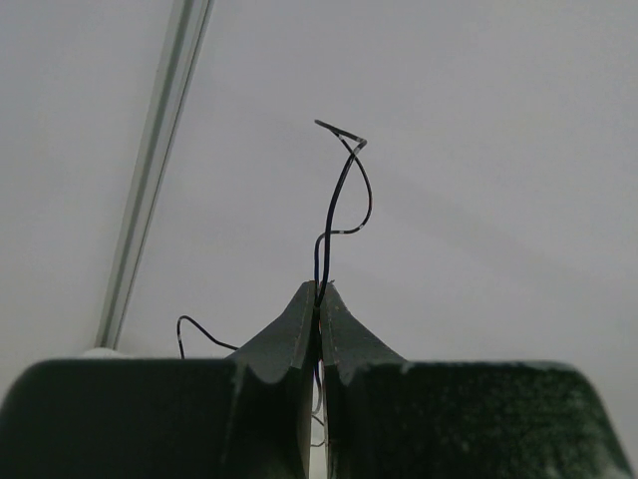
Query: For the log: distance between the surface at column 375, row 108 and the surface at column 13, row 166? Round it. Reply in plain English.
Result: About 14 inches, straight-line.
Query: For the log: distance between the surface at column 583, row 299 and the surface at column 152, row 84? Round it. Reply in plain English.
Result: About 26 inches, straight-line.
Query: For the log: distance between the surface at column 87, row 241 and the surface at column 182, row 253? Round it. Reply in plain English.
Result: About 6 inches, straight-line.
Query: Let me know the depth of the surface at column 375, row 108. Round it. Reply in plain English.
Result: Around 18 inches.
Query: camera to the surface at column 182, row 253 distance pls
Round it. Reply in plain English.
Result: Roughly 24 inches from the viewpoint.
Query: Does the surface at column 87, row 241 lie beyond 10 inches of the camera? Write 1 for yes and 0 for no.
Result: 1
Query: Does the camera see the surface at column 152, row 84 from a shorter distance than the surface at column 97, row 343? Write 1 for yes and 0 for no.
Result: 1
Query: At what distance from the camera does the surface at column 13, row 166 appear? Round it. Reply in plain English.
Result: It's 12 inches away.
